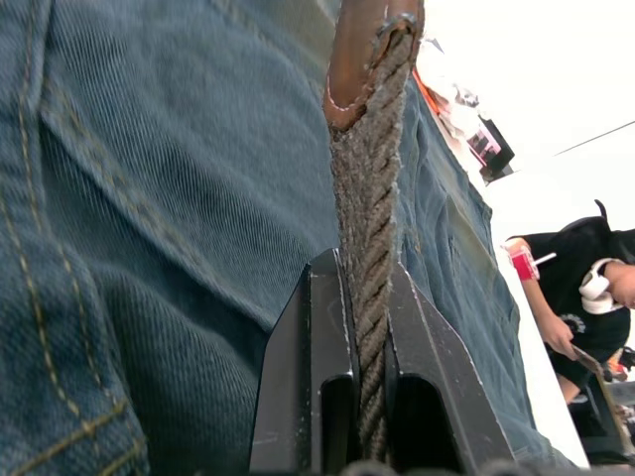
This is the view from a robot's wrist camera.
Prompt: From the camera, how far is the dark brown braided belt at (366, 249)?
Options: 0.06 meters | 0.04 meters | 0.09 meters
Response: 0.06 meters

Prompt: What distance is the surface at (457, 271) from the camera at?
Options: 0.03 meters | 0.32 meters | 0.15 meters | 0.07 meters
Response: 0.32 meters

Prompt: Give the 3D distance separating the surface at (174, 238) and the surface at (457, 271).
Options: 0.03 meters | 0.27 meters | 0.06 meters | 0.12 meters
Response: 0.27 meters

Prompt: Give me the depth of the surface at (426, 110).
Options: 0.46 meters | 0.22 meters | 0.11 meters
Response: 0.46 meters

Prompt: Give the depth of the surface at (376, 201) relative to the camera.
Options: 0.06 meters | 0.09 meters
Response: 0.06 meters

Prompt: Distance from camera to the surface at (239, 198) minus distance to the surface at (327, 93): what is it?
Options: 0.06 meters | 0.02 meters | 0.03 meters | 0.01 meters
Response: 0.06 meters

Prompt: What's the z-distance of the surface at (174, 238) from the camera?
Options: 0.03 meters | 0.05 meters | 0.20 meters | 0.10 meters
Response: 0.10 meters

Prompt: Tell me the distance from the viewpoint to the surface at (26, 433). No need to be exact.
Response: 0.06 meters

